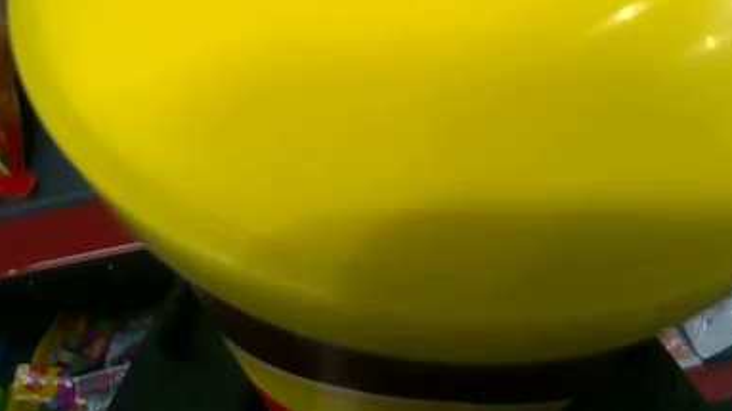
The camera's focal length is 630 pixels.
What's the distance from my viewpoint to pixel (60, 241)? 41.0 cm.
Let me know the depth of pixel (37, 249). 41.1 cm.
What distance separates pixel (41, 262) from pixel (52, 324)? 50.4 cm.
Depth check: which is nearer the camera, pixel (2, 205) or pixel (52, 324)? Pixel (2, 205).
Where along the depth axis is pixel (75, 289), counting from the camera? 85.6 cm.
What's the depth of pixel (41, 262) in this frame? 41.1 cm.
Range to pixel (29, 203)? 41.4 cm.
